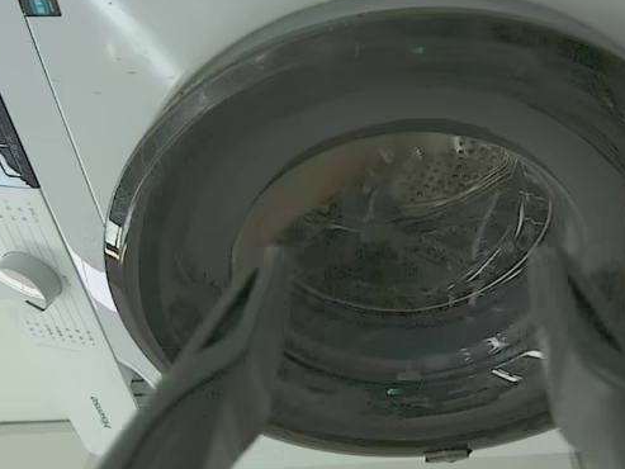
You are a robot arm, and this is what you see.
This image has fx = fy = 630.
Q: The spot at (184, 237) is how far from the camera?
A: About 48.3 centimeters
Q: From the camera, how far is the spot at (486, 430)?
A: About 63.6 centimeters
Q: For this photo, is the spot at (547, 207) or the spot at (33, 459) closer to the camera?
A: The spot at (547, 207)
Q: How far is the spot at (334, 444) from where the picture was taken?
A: About 65.3 centimeters
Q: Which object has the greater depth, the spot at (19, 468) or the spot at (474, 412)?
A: The spot at (19, 468)
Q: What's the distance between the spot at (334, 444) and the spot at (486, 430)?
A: About 15.8 centimeters
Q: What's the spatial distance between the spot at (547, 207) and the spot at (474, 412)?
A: About 23.2 centimeters
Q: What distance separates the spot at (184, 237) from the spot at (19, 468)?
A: About 125.7 centimeters
